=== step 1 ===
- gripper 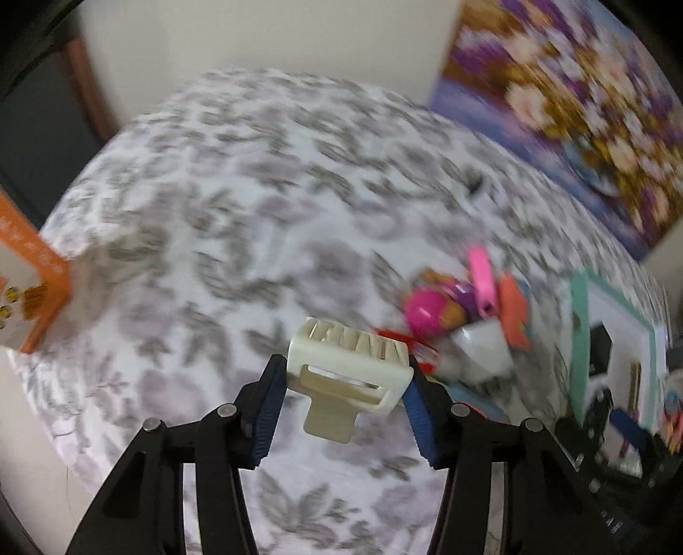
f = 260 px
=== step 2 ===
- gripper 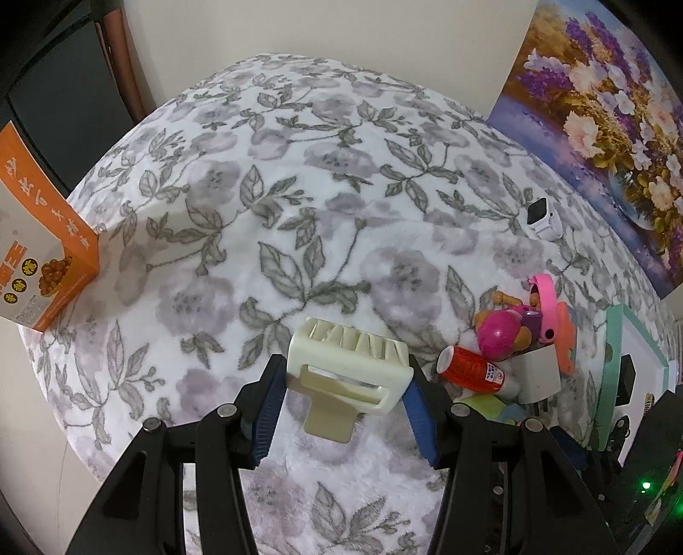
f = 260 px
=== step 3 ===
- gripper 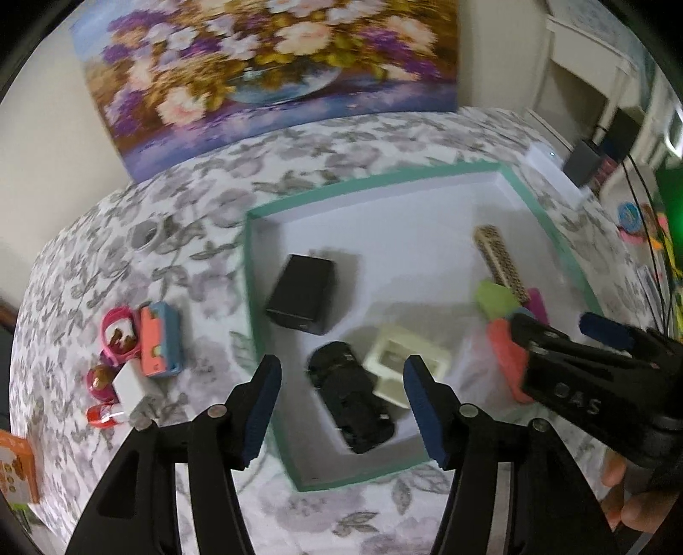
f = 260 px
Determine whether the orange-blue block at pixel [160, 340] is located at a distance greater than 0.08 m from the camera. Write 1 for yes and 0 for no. 1
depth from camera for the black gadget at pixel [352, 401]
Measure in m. 0.151 m
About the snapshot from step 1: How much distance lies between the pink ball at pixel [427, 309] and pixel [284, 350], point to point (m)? 0.105 m
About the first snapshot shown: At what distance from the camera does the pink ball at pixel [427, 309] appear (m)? 0.173 m
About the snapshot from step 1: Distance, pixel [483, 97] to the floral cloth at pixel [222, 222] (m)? 0.413 m
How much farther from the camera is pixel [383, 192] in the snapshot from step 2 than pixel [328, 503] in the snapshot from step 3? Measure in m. 0.086 m
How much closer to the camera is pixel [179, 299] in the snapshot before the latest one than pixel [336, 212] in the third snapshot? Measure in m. 0.064 m
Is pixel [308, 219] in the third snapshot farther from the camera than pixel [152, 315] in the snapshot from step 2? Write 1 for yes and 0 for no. 1
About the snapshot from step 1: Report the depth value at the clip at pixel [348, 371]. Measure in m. 0.100 m
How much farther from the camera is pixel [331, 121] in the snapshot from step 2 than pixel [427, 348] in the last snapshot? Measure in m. 0.113 m
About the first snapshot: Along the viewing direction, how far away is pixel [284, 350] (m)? 0.186 m
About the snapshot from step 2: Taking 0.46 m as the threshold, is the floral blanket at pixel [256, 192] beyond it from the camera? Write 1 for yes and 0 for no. 0
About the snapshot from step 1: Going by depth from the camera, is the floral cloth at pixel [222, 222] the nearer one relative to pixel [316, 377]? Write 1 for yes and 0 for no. 0
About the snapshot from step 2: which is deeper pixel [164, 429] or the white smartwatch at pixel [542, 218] the white smartwatch at pixel [542, 218]
